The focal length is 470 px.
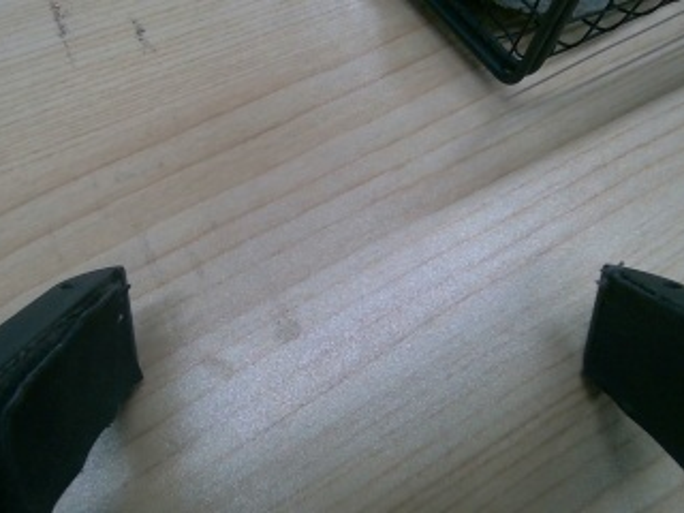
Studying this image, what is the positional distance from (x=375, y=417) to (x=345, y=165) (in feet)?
0.202

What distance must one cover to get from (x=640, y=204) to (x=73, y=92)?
15.2 centimetres

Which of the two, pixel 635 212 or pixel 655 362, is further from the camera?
pixel 635 212

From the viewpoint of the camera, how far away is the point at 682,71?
13.8 centimetres

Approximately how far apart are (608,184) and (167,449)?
0.120 metres

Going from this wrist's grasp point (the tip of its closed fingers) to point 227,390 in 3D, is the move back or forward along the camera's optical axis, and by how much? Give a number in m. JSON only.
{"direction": "back", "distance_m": 0.019}

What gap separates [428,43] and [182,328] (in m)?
0.106

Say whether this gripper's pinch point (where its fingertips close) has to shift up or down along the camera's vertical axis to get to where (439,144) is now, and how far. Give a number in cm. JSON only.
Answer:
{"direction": "up", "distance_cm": 3.7}

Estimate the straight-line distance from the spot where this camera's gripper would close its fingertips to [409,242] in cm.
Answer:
1.8

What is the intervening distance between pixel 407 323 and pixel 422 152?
46mm

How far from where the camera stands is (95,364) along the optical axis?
0.070m

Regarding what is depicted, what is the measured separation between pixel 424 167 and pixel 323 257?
36 millimetres

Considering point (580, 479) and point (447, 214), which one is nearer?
point (580, 479)

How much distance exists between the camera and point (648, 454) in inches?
3.75

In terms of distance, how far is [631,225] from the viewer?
0.117m

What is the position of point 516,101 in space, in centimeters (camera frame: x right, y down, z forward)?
(4.8, -4.3, 13.1)

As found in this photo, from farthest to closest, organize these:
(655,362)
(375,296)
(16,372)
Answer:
1. (375,296)
2. (655,362)
3. (16,372)

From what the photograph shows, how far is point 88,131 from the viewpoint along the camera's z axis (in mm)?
119

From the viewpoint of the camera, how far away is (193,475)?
3.47 inches

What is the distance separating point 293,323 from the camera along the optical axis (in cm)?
10.2

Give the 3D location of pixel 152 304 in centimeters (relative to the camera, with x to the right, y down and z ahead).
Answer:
(-4.3, 1.1, 10.1)

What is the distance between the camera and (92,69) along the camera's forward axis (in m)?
0.128

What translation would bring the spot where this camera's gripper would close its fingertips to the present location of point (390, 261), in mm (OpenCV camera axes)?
(9, -6, -5)

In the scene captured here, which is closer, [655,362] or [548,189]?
[655,362]

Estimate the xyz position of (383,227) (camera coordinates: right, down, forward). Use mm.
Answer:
(10, -7, 113)

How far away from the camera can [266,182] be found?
0.116 m

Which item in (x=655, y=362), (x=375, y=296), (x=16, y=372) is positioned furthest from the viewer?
(x=375, y=296)
